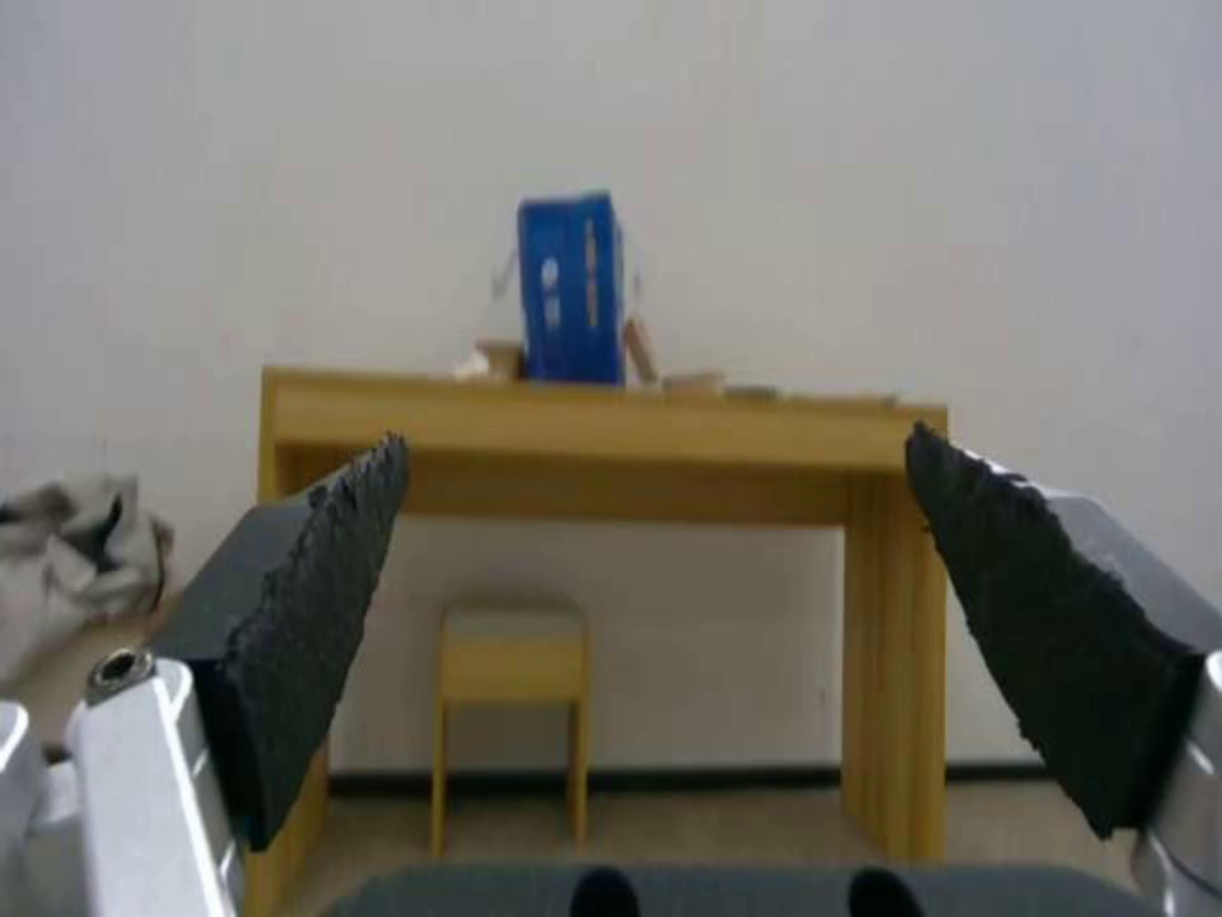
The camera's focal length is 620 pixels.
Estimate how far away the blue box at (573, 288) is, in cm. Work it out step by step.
True size: about 22.0 cm
Edges: (520, 290), (621, 288)
Apparent size = sqrt((621 - 520)^2 + (290 - 288)^2) = 101 px
Distance = focal length * true size / apparent size = 620 * 22.0 / 101 = 135.0 cm
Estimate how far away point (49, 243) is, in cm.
154.3
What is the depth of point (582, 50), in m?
1.726
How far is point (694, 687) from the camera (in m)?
1.708
